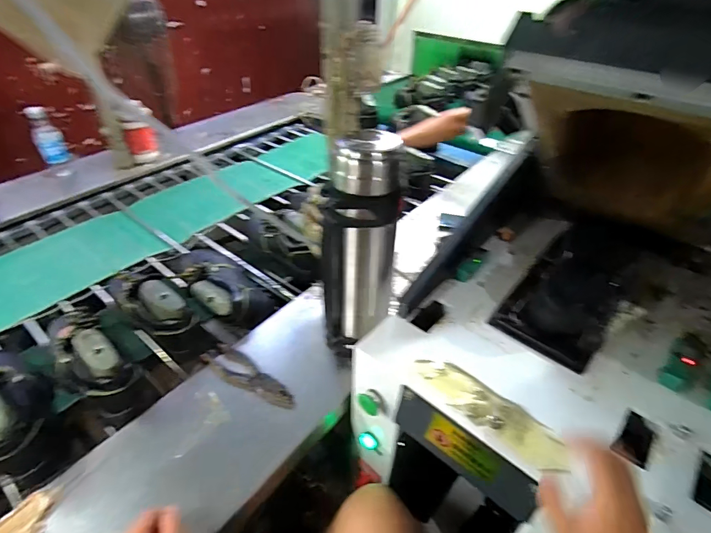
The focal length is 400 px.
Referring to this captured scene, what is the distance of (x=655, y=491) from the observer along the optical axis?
443mm

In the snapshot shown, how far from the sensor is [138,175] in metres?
1.444

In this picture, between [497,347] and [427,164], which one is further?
[427,164]

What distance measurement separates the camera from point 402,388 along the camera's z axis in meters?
0.559

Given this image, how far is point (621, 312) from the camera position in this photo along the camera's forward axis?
0.659 m

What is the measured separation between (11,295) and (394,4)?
94.99 inches

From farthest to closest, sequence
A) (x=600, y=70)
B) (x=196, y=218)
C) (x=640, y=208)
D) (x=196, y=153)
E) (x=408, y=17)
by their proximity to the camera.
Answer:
(x=408, y=17)
(x=196, y=153)
(x=196, y=218)
(x=640, y=208)
(x=600, y=70)

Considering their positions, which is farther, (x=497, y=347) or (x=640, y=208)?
(x=640, y=208)

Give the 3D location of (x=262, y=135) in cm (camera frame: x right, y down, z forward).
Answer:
(-41.6, -58.3, 178.2)

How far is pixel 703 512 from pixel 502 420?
8.31 inches

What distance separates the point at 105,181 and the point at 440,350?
1.361 metres

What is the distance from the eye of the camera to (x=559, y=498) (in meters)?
0.384

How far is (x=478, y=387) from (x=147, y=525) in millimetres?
446

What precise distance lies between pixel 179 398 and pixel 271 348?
18.2 cm

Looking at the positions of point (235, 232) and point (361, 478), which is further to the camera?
point (235, 232)

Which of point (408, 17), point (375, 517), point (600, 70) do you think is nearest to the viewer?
point (600, 70)

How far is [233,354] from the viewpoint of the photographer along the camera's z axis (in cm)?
77.0

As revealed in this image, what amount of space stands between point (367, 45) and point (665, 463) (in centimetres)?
67.4

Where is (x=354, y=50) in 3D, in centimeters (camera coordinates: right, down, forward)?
(-0.1, -32.3, 59.8)

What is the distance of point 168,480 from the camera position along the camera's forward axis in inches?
23.09

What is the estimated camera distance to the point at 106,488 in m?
0.571

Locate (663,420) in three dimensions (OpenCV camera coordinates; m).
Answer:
(0.399, 0.199, 0.517)

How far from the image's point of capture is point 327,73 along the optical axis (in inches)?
24.70
